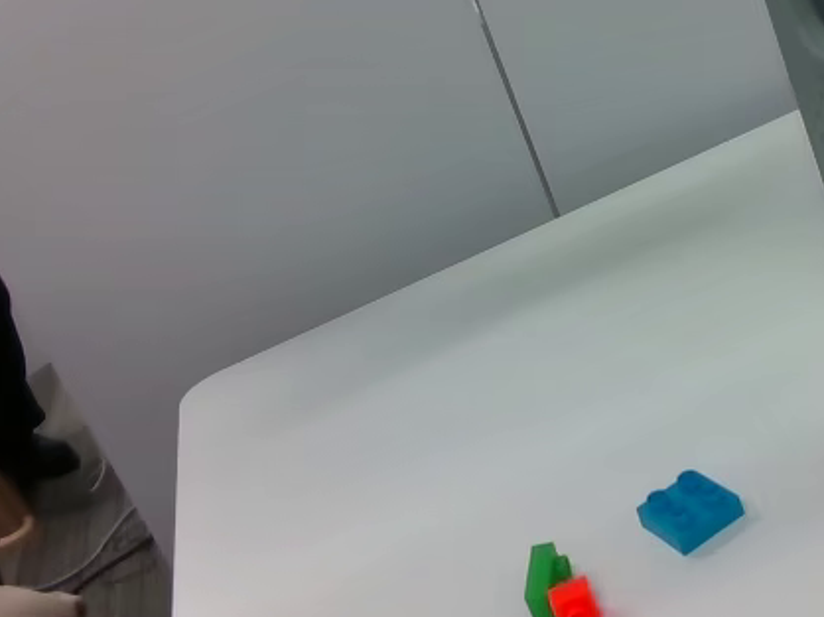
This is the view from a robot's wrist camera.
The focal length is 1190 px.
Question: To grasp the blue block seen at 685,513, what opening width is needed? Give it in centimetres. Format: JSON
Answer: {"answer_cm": 3}

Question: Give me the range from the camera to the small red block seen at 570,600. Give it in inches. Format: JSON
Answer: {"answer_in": 18}

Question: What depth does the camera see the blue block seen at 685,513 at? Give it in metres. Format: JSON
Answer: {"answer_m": 0.49}

